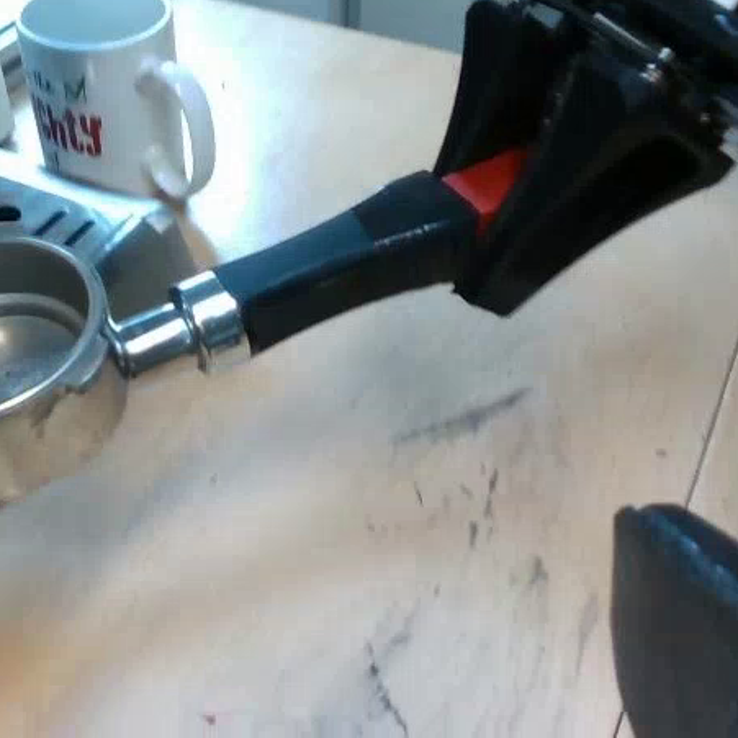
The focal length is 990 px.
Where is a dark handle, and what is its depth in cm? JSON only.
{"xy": [401, 239], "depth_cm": 26.3}
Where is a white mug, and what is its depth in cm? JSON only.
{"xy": [112, 90], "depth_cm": 50.6}
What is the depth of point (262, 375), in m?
0.458
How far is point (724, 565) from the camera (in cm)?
9.7
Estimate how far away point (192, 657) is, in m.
0.357
